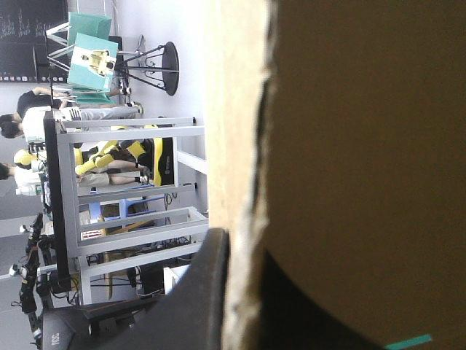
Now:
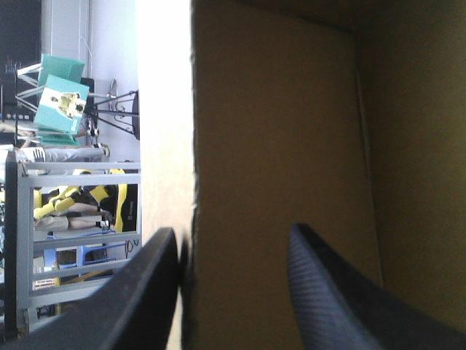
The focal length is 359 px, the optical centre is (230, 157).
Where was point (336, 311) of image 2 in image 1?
on the gripper
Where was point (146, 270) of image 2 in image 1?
on the gripper
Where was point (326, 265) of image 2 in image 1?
on the gripper
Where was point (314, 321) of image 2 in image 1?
on the gripper
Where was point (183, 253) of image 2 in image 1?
moved
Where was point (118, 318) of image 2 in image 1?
on the gripper
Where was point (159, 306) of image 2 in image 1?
on the gripper
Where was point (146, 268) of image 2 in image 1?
on the gripper
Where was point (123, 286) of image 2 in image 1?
on the gripper
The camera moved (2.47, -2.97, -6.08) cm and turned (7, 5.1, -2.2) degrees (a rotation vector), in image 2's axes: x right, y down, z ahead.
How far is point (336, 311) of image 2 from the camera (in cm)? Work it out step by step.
Match in image 1: it moves with the camera, so can't triangulate
Depth ≈ 7.3 cm
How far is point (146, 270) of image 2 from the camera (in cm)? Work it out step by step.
Match in image 1: it moves with the camera, so can't triangulate
Depth ≈ 8.7 cm
